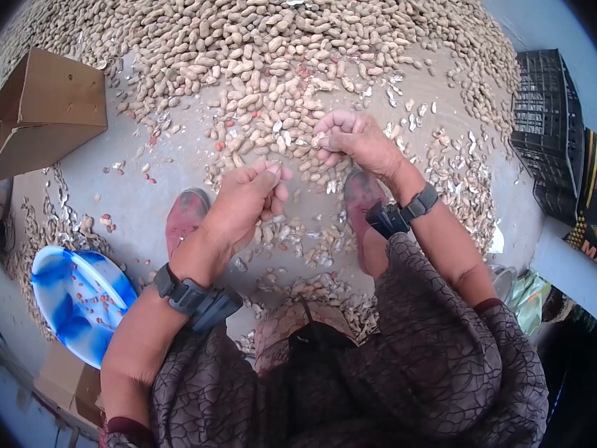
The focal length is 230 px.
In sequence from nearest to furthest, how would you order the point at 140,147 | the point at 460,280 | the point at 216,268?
the point at 216,268 → the point at 460,280 → the point at 140,147

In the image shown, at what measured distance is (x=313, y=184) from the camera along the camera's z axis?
444mm

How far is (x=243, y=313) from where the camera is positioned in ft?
1.694

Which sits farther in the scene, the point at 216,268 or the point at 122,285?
the point at 122,285

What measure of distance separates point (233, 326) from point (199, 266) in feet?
1.354

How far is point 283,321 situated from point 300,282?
0.095 m

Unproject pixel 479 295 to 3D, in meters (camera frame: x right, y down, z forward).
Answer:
(0.232, 0.091, 0.215)

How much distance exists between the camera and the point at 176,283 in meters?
0.183

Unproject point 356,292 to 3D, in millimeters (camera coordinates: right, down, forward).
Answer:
(149, 175, 555)

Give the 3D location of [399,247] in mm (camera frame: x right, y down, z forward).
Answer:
(117, 27, 247)

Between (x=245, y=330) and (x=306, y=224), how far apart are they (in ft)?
1.044

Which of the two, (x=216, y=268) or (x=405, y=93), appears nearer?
(x=216, y=268)

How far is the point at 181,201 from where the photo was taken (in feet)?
1.252

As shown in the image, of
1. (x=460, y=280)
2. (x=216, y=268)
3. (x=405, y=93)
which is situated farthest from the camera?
(x=405, y=93)

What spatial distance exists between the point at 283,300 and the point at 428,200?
38.5 cm

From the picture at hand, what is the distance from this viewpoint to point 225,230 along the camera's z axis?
0.212 m

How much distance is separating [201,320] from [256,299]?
28.6cm

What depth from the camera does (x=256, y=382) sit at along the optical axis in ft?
0.672

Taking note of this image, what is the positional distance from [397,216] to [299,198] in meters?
0.217

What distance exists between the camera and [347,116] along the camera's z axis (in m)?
0.270

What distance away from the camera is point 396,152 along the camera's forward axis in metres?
0.257

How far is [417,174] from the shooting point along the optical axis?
0.259 meters
